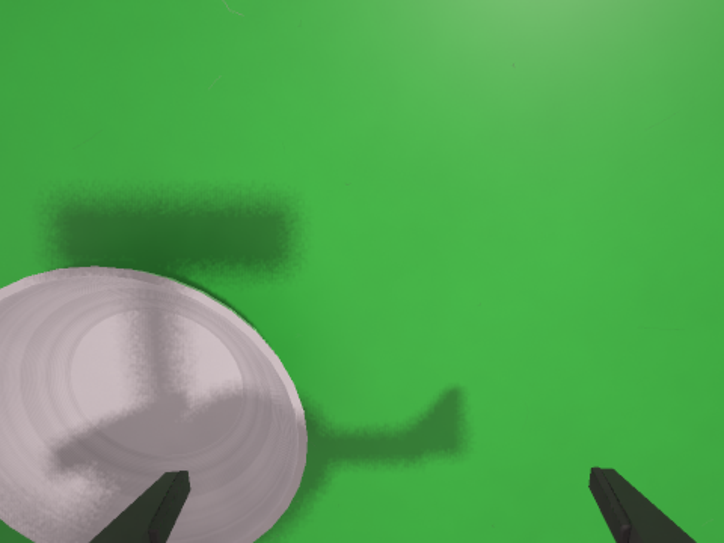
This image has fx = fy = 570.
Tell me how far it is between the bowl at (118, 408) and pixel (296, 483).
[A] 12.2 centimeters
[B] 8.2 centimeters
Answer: B
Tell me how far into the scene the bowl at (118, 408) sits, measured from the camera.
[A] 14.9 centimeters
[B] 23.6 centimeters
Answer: B
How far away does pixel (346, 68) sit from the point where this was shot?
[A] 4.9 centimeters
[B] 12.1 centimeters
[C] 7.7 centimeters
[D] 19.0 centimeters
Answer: D
